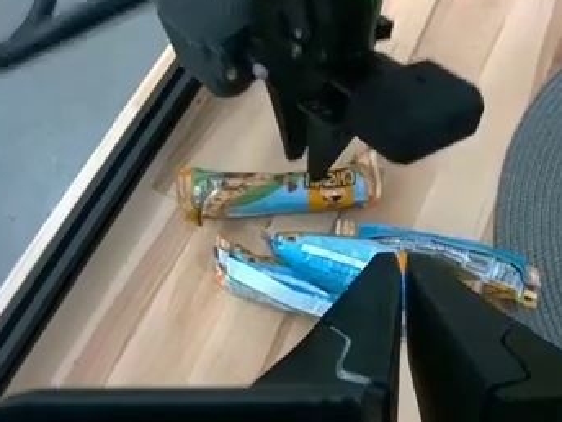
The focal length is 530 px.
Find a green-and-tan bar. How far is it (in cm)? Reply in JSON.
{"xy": [283, 190], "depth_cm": 34.2}
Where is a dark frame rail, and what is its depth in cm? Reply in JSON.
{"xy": [108, 195], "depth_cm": 34.6}
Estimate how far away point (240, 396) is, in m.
0.035
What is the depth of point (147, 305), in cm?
33.7
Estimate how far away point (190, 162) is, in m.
0.370
